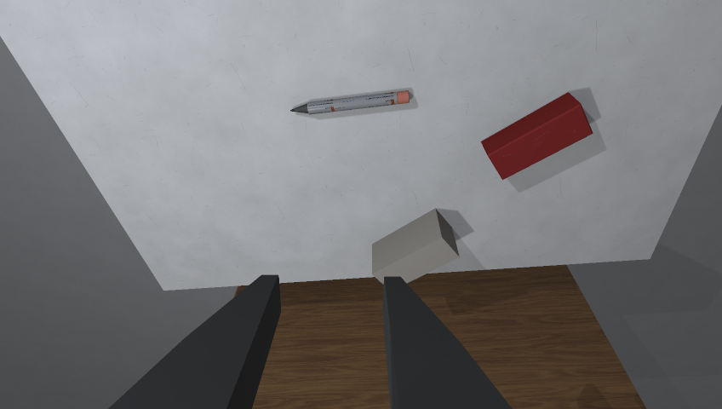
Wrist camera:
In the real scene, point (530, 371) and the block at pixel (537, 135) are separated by 0.468 m, point to point.
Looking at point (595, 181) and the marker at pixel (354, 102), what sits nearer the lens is the marker at pixel (354, 102).
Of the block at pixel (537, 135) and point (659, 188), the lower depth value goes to the block at pixel (537, 135).
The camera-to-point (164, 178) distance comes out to 0.482 m.
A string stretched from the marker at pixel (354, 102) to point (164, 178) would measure 0.263 m.
